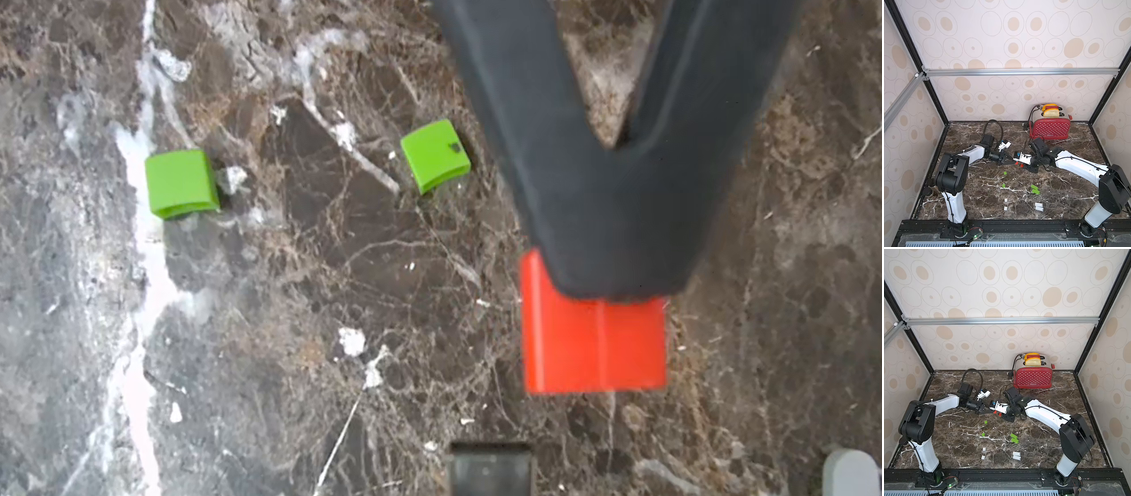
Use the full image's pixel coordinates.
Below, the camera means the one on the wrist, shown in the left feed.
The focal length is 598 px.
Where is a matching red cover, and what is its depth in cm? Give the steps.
Location: (597, 344)
Endpoints: (523, 320), (665, 320)
Size in pixels = 665 - 523 = 142 px
Real size: about 1.7 cm
Distance = focal length * real size / size in pixels = 598 * 1.7 / 142 = 7.2 cm
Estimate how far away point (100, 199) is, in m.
0.19
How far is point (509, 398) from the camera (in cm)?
19.8
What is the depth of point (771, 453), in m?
0.21
